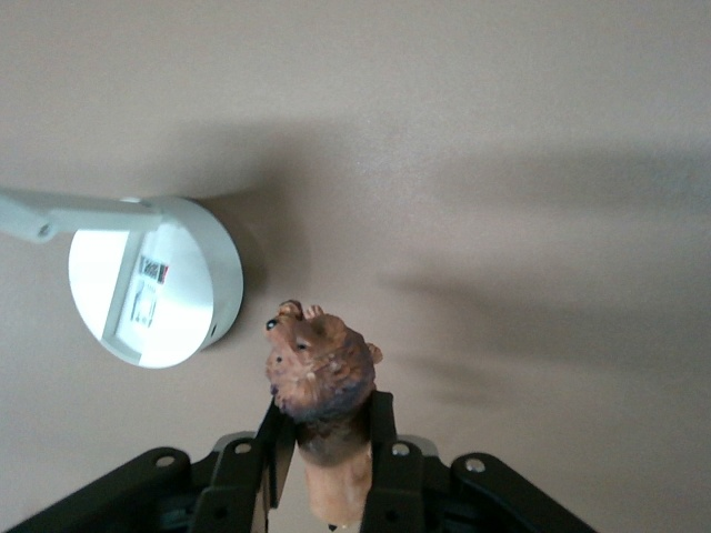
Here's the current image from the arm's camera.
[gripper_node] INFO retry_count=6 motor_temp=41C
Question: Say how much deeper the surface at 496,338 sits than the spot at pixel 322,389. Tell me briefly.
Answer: 0.139 m farther.

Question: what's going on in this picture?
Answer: a black two-fingered gripper is holding a small brown animal figurine in front of a plain pale surface, with a round white object on an arm off to the left.

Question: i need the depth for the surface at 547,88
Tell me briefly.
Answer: Roughly 0.232 m from the viewpoint.

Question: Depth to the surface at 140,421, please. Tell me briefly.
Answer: 0.360 m from the camera.

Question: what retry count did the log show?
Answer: the log showed a retry count of 6.

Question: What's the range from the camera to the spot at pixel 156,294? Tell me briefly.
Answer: It's about 0.296 m away.

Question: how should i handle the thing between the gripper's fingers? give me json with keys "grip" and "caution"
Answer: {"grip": "hold it gently around the body with even pressure from both sides", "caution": "don't squeeze hard or knock the head, since the small details like the ears could chip"}

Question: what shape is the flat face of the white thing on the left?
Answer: round, like a disc

